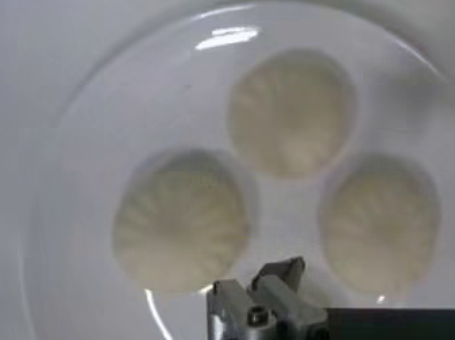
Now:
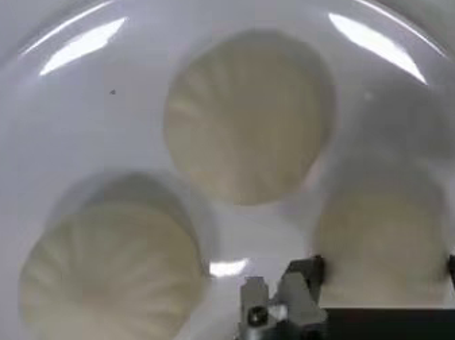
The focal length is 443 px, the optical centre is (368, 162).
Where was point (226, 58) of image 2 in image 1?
[277, 68]
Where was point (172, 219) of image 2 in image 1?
[225, 186]
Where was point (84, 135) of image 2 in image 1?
[165, 117]
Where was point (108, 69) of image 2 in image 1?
[188, 69]
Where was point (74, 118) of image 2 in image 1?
[159, 103]
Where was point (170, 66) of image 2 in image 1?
[235, 70]
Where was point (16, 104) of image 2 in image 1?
[119, 90]
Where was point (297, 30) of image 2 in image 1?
[333, 51]
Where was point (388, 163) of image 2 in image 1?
[393, 157]
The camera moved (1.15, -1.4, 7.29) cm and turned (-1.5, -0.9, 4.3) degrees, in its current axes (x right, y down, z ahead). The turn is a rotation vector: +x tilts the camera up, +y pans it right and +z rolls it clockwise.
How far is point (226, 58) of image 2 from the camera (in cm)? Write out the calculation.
Match in image 1: (277, 68)
Lens distortion: small
Without the rotation = (277, 68) rotated by (1.5, 0.9, -4.3) degrees = (276, 63)
Parallax in x = 276 − 226 = 50 px
Pixels from centre = 276 − 368 = -92 px
Depth = (focal length × move right − pixels from centre × move ahead) / parallax = (443 × 1.15 − (-92) × 7.29) / 50 = (509.45 − (-670.68)) / 50 = 1180.13 / 50 = 23.6 cm
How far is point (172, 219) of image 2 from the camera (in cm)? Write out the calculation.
Match in image 1: (225, 186)
Lens distortion: small
Without the rotation = (225, 186) rotated by (1.5, 0.9, -4.3) degrees = (235, 185)
Parallax in x = 235 − 172 = 63 px
Pixels from centre = 235 − 368 = -133 px
Depth = (focal length × move right − pixels from centre × move ahead) / parallax = (443 × 1.15 − (-133) × 7.29) / 63 = (509.45 − (-969.57)) / 63 = 1479.02 / 63 = 23.5 cm
